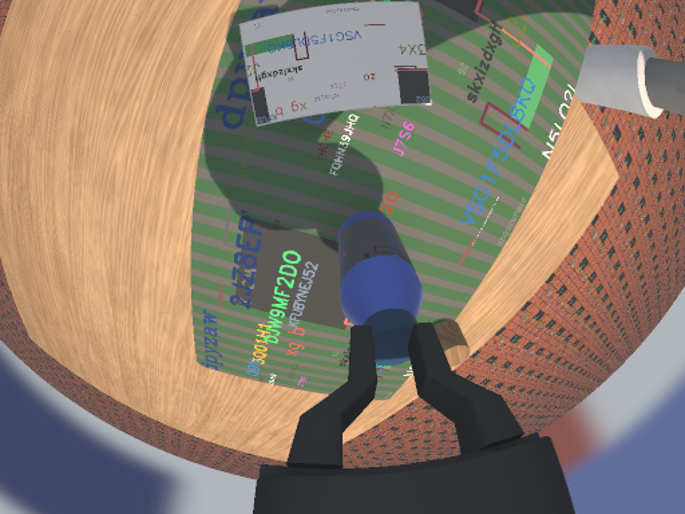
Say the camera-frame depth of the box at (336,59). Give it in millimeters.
99 millimeters
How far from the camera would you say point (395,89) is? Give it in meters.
0.107 meters
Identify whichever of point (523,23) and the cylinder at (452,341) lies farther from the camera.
The cylinder at (452,341)
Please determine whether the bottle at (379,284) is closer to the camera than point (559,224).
Yes
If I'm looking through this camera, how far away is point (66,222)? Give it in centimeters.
19.5 centimeters
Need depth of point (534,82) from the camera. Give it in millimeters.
150 millimeters
